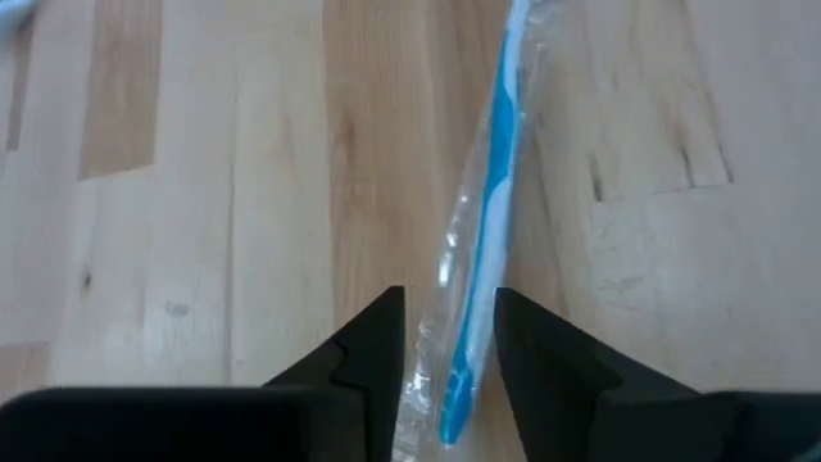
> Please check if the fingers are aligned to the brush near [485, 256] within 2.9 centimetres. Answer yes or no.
Yes
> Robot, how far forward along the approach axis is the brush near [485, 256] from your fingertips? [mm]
Roughly 24 millimetres.
